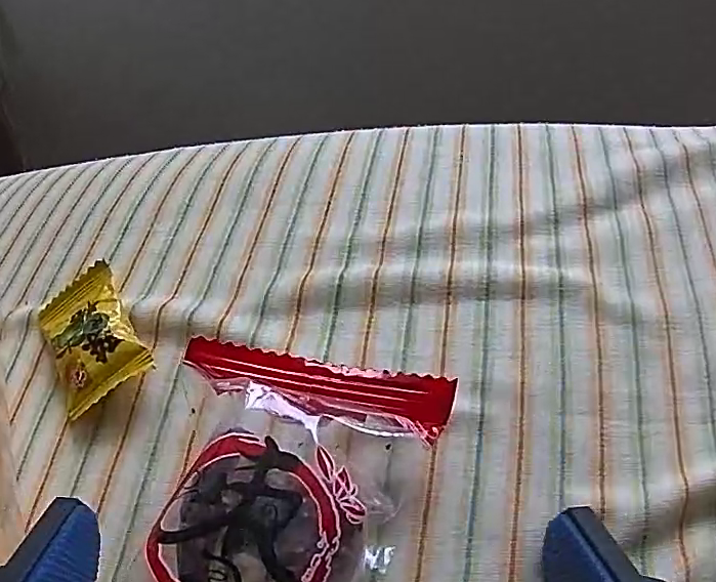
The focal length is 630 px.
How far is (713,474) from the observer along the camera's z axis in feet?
0.376

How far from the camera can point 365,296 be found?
161mm

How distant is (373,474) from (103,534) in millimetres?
61

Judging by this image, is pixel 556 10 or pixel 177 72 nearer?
pixel 556 10

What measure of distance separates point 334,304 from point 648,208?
97mm

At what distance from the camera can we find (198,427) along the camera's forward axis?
0.139 metres

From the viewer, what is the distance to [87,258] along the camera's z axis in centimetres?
18.8

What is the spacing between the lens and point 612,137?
19.7 cm

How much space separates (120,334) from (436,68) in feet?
1.731

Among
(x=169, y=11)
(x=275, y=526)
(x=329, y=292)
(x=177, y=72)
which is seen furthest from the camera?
(x=177, y=72)

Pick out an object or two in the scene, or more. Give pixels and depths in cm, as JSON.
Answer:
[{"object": "red-edged date packet", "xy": [271, 554], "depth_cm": 9.3}]

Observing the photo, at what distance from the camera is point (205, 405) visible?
0.459 feet

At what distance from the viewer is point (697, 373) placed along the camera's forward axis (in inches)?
5.22

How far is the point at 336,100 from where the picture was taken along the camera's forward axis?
647mm

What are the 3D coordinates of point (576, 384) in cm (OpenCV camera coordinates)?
(5.0, 2.0, 13.6)

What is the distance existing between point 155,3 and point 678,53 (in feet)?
1.749

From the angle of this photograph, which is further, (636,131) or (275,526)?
(636,131)

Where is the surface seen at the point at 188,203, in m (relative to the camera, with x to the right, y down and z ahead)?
(-0.055, -0.029, 0.199)
